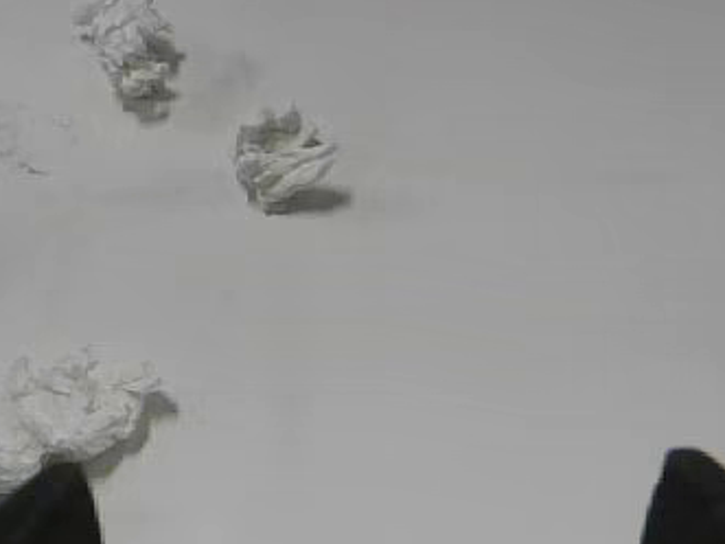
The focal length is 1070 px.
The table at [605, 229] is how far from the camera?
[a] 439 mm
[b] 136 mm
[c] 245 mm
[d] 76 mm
a
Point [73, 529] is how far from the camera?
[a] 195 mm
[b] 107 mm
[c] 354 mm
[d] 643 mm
b
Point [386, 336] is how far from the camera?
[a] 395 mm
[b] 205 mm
a
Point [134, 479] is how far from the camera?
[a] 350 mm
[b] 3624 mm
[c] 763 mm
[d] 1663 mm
a
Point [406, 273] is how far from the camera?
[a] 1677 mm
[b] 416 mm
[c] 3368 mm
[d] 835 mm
b
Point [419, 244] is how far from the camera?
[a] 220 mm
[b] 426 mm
b
